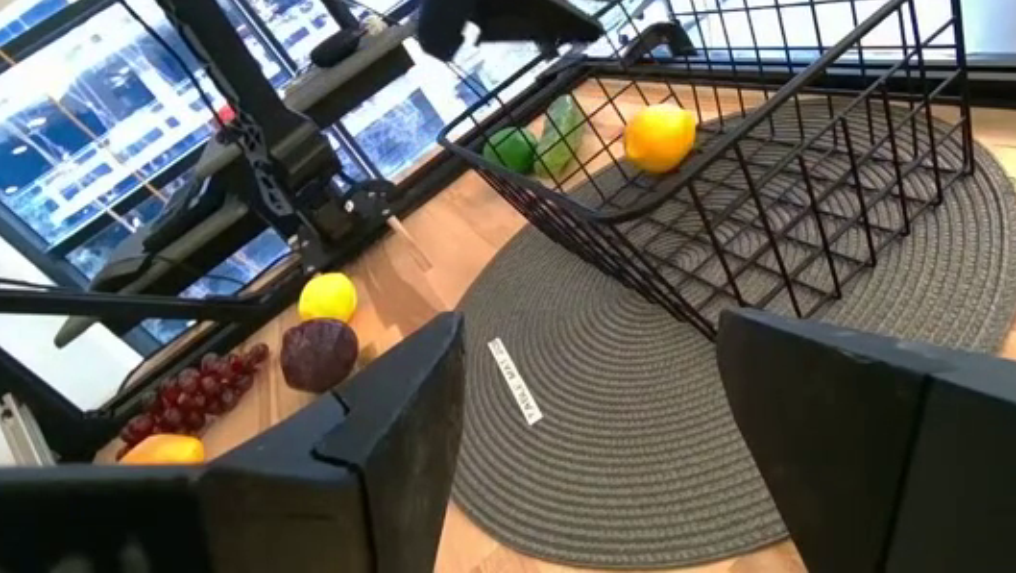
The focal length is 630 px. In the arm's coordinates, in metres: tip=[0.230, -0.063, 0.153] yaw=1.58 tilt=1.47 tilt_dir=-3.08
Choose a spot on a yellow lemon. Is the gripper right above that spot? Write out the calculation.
Yellow lemon: at (661, 131)
Where the gripper would land: below the image
Error right in the image ≈ 0.028 m
Error up in the image ≈ 0.376 m
Image right, in the arm's axes = (cos(yaw), sin(yaw)) = (cos(1.58), sin(1.58)) = (-0.009, 1.000)
Image up, in the arm's axes = (-sin(yaw), cos(yaw)) = (-1.000, -0.009)
Move = error right × image right + error up × image up = 0.028 × (-0.009, 1.000) + 0.376 × (-1.000, -0.009) = (-0.376, 0.025) m
Target = tip + move = (0.230, -0.063) + (-0.376, 0.025) = (-0.146, -0.038) m
Length of the move = √((-0.376)² + 0.025²) = 0.377 m
Lined up (within 0.02 m)? 0.377 ≥ 0.02, so no
